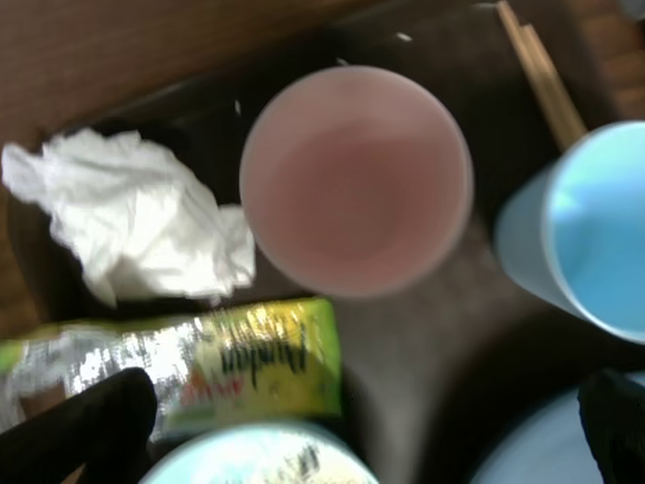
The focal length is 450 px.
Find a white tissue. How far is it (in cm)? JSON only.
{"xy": [160, 245], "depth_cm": 20.3}
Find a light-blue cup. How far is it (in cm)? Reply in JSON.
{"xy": [629, 228], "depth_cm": 20.1}
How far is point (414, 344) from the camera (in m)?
0.229
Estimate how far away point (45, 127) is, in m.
0.226
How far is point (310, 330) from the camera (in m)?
0.223
